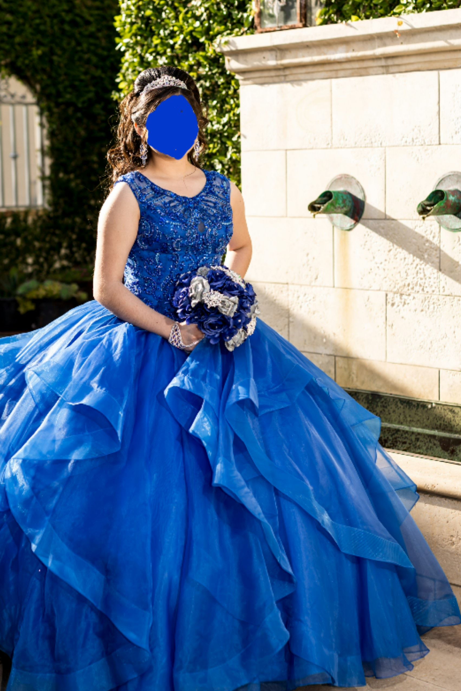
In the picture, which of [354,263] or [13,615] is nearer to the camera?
[13,615]

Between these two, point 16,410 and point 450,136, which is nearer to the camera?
point 16,410

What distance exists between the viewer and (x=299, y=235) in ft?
15.0

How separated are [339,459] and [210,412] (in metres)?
0.46

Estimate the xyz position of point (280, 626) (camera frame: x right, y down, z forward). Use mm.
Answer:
(128, 727, 2490)

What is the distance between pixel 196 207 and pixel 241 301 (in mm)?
340

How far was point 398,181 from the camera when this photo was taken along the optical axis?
13.7 ft

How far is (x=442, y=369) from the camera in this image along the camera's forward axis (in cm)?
415

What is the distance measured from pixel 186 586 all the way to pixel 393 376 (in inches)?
82.3

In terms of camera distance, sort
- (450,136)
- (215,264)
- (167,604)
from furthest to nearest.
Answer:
(450,136) → (215,264) → (167,604)

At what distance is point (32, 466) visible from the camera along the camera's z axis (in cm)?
259

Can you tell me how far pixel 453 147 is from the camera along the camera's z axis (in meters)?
3.97

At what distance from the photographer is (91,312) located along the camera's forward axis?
3.14 m

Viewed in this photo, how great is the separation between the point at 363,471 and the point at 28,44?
6500mm

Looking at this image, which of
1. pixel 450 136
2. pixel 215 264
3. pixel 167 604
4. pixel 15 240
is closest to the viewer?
pixel 167 604

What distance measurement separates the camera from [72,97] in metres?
8.60

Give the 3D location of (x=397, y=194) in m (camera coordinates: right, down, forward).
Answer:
(0.74, -0.67, 4.19)

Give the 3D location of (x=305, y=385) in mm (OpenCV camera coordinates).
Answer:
(229, 122, 2924)

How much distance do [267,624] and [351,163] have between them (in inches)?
96.8

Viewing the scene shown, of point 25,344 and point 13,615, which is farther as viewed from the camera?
point 25,344

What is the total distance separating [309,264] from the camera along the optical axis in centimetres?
458

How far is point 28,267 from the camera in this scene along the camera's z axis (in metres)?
8.74

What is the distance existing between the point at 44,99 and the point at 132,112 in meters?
5.91
